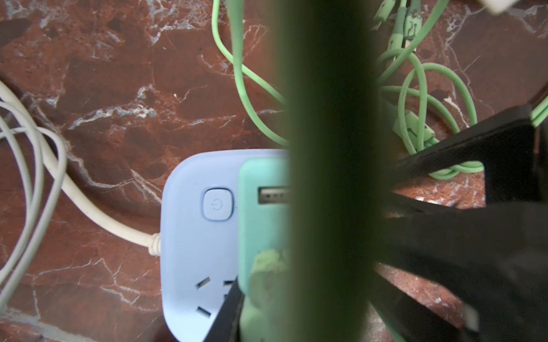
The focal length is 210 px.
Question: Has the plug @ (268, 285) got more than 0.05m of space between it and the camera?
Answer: Yep

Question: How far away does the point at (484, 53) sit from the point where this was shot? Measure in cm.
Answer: 14.0

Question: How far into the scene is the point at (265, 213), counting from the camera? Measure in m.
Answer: 0.068

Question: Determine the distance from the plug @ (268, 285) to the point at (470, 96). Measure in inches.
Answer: 6.5

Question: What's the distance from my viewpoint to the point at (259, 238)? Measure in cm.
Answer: 6.8

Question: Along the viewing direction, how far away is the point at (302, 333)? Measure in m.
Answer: 0.066

